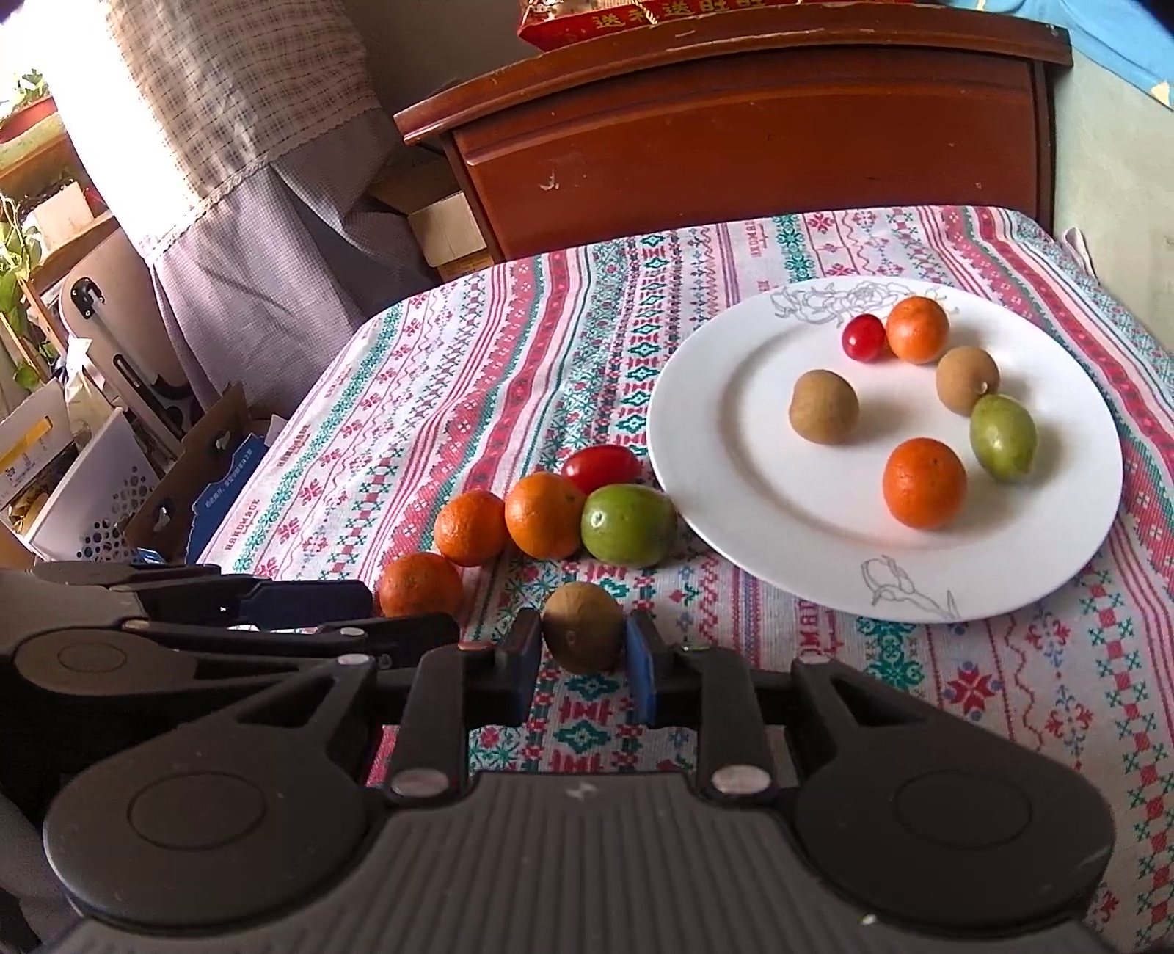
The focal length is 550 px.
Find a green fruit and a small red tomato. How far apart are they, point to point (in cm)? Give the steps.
Green fruit: pixel (629, 521), depth ≈ 17.8 cm
Small red tomato: pixel (862, 339), depth ≈ 21.3 cm
Offset in the image plane ≈ 13.4 cm
Depth offset = 21.3 − 17.8 = 3.5 cm
Total distance = √(offset in the image plane² + depth offset²) = √(13.4² + 3.5²) = 13.8 cm
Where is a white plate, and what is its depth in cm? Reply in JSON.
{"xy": [797, 511], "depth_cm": 17.9}
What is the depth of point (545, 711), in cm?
16.2
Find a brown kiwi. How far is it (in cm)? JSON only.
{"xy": [825, 405], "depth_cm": 18.3}
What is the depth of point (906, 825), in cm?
4.3
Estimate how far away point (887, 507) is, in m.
0.159
